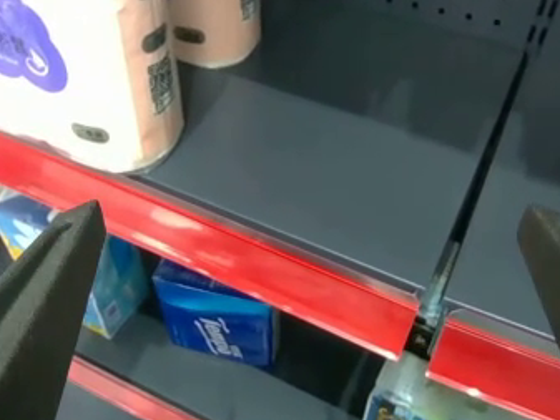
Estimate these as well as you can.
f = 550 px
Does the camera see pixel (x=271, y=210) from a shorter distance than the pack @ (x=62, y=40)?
No.
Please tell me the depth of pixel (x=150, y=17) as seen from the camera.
Looks like 31.7 cm.
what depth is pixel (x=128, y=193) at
Roughly 37.8 cm.
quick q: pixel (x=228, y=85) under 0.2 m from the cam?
No.
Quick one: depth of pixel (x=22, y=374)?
8.3 cm from the camera.
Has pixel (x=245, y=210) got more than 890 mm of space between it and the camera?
No.
